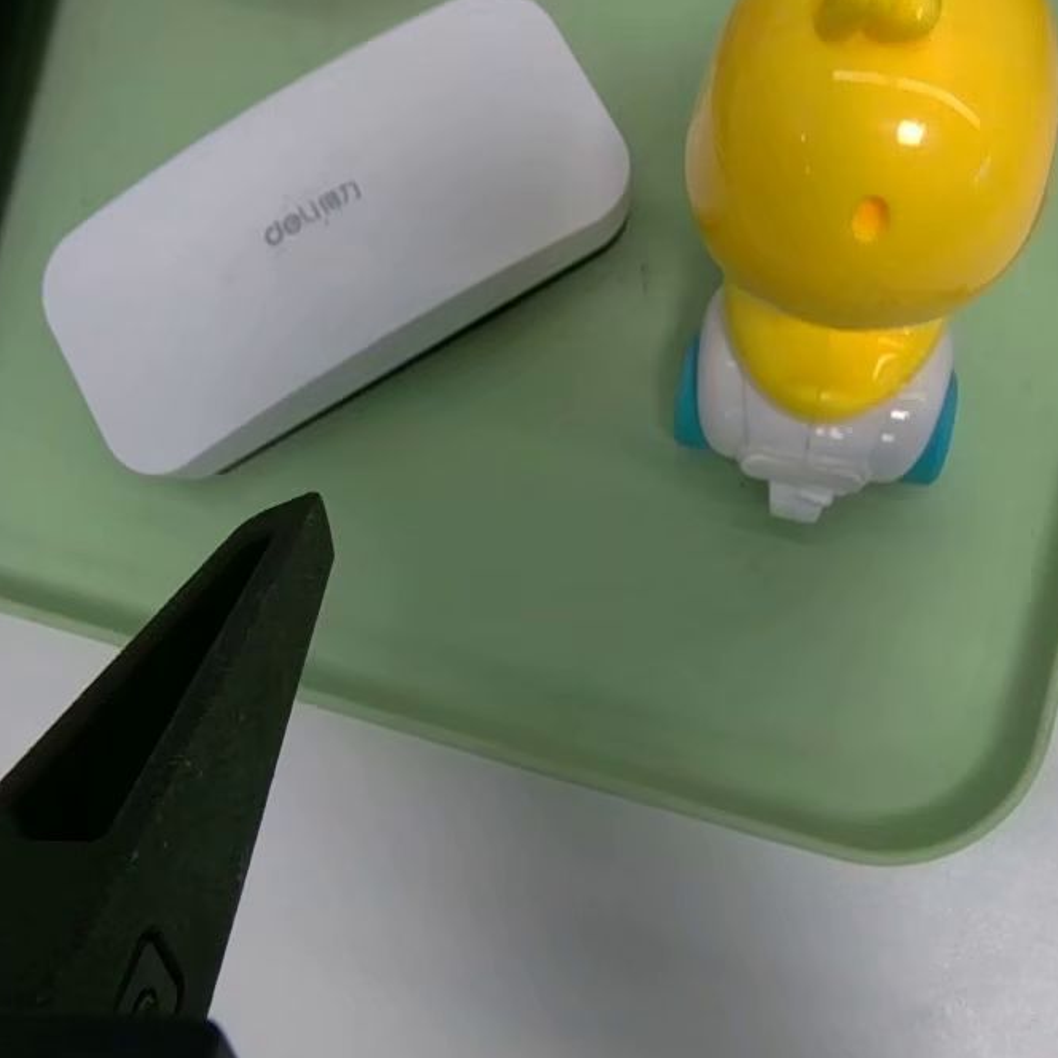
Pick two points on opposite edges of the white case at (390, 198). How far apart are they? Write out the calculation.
Actual span ≈ 12.8 cm
Edge pixels: (79, 383), (587, 82)
Span in pixels = √((587 - 79)² + (383 - 82)²) = 590 px
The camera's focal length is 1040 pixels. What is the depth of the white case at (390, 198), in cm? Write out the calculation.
Depth = focal length · actual span / span in pixels = 1040 · 12.8 / 590 = 22.6 cm
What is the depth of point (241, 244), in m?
0.217
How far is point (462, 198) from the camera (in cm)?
21.5
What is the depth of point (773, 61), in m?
0.122
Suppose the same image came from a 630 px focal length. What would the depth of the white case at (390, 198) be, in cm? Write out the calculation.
Depth = focal length · actual span / span in pixels = 630 · 12.8 / 590 = 13.7 cm
